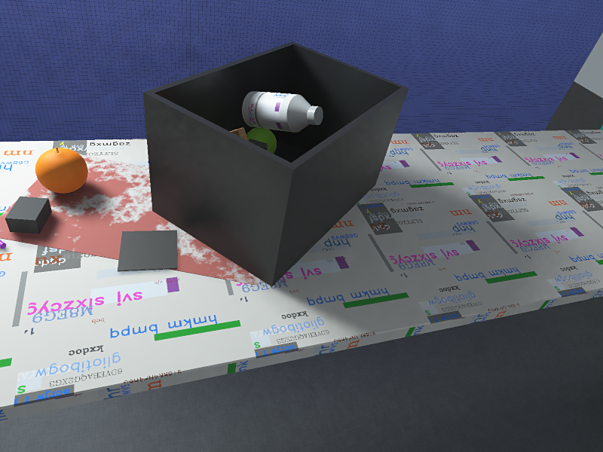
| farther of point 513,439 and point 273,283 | point 513,439 |
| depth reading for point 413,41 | 1312 millimeters |
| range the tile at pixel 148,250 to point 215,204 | 138 millimeters |
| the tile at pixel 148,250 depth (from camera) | 682 millimeters |
